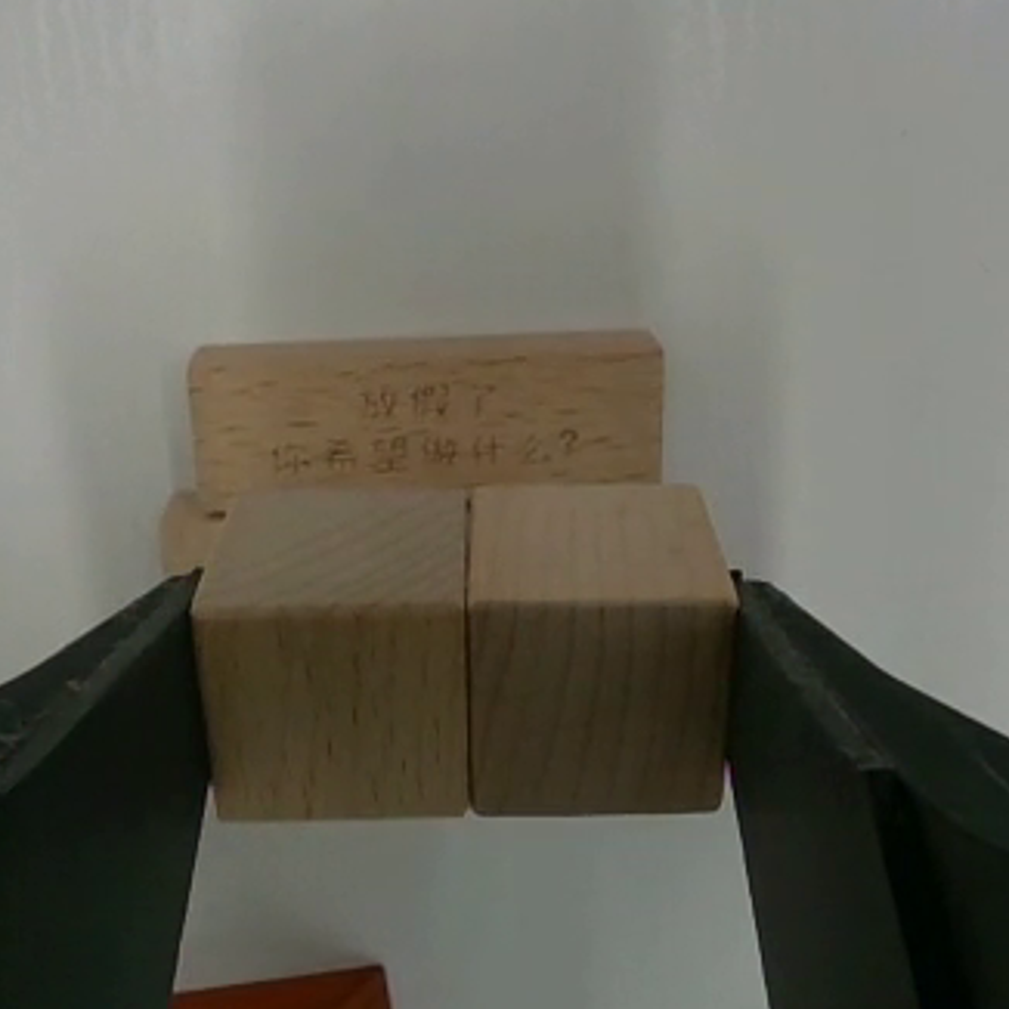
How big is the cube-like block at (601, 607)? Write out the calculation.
Actual span: about 4.0 cm
Edge pixels: (601, 487), (601, 812)
Span in the image = 812 - 487 = 325 px
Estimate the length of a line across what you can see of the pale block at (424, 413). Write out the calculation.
Actual span: about 7.4 cm
Edge pixels: (192, 429), (661, 398)
Span in the image = sqrt((661 - 192)^2 + (429 - 398)^2) = 470 px
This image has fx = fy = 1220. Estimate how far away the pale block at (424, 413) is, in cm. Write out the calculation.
Depth = focal length * actual span / span in the image = 1220 * 7.4 / 470 = 19.2 cm
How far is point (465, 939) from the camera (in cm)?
24.3
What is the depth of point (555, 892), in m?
0.241
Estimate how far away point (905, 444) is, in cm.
21.3
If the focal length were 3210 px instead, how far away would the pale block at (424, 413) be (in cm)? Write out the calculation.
Depth = focal length * actual span / span in the image = 3210 * 7.4 / 470 = 50.5 cm
